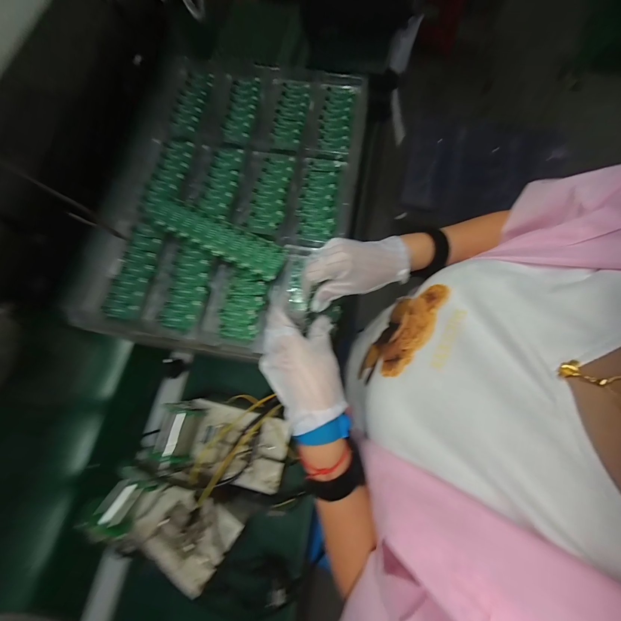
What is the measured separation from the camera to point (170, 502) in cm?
45.5

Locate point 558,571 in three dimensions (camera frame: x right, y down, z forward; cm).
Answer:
(10.9, 11.5, 12.2)

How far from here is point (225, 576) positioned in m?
0.43

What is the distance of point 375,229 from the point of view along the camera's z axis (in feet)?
3.23

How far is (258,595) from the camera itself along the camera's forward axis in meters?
0.45

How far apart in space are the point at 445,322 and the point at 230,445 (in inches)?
15.83

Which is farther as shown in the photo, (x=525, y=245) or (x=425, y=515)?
(x=525, y=245)

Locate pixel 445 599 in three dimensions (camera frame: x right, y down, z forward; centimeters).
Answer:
(7.1, 15.2, 14.6)

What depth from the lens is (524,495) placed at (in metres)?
0.14

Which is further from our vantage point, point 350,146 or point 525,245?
point 350,146

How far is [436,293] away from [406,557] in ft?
0.63

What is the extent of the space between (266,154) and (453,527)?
1.837 ft

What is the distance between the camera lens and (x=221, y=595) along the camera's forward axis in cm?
43.9

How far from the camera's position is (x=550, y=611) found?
11.8 centimetres

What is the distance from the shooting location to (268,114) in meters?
0.52

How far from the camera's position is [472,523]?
0.499 feet

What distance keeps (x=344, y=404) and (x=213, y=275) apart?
29.7 cm

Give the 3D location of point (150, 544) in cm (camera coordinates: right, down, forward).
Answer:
(-24.5, 35.7, 42.5)

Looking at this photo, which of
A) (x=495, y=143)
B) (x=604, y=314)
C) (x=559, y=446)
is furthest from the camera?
(x=495, y=143)

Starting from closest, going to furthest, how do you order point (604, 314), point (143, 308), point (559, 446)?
point (559, 446)
point (604, 314)
point (143, 308)

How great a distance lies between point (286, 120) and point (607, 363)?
0.58m

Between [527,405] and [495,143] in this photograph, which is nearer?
[527,405]
